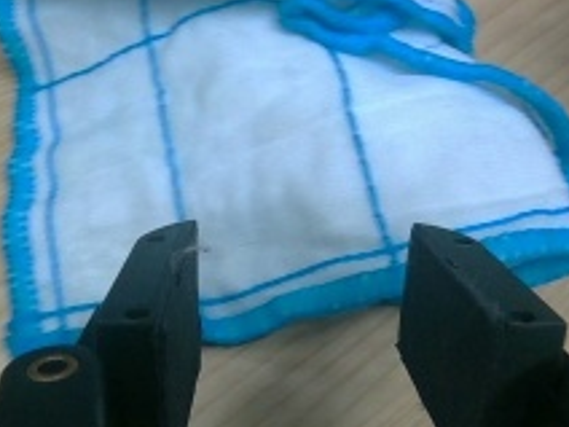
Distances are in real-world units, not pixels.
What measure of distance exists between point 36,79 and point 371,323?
0.391 ft

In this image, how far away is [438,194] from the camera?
0.428 ft

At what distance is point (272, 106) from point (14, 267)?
0.242 feet

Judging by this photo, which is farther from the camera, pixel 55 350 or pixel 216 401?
pixel 216 401

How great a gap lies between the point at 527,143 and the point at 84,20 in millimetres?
127

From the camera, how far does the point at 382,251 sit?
12.7cm

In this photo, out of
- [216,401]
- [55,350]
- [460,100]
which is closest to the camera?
[55,350]

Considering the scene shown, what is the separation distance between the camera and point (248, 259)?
0.135 meters

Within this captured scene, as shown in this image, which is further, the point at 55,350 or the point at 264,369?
the point at 264,369

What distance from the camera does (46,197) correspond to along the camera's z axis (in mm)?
146

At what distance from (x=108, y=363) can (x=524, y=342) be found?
0.168ft

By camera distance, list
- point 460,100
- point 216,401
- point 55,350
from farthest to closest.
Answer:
point 460,100 > point 216,401 > point 55,350

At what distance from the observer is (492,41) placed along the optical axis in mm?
204

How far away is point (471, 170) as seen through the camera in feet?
0.438

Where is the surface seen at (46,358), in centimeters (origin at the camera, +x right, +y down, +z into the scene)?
(-2.9, 1.8, 6.9)

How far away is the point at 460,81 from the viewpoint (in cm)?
15.1

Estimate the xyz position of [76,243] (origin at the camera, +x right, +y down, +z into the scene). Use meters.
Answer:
(-0.051, 0.007, 0.139)

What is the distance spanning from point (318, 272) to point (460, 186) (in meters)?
0.036

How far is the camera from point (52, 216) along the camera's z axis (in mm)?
143

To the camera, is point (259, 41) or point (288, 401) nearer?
point (288, 401)

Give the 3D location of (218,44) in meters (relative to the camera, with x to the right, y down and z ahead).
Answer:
(-0.017, -0.044, 0.155)

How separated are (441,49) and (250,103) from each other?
55 millimetres

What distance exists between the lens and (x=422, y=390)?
9.1 centimetres
